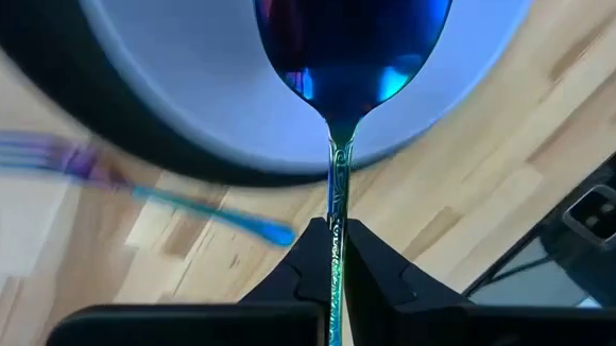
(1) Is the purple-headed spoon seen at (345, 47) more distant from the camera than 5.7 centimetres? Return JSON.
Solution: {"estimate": true}
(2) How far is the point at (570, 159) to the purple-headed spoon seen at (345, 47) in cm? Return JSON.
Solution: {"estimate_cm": 33.0}
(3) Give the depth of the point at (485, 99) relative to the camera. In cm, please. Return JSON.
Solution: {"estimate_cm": 25.3}
